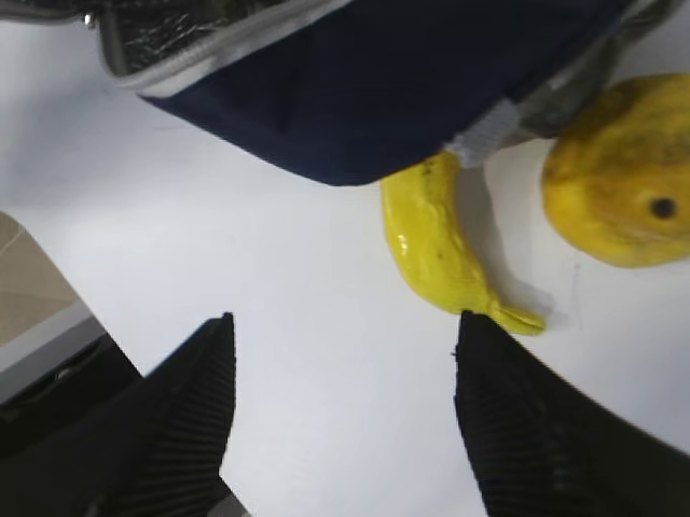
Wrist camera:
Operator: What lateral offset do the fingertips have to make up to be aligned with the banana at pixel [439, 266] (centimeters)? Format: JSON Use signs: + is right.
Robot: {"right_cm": 4.4}
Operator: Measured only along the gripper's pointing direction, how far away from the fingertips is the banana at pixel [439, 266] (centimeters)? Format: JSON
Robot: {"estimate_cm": 10.1}
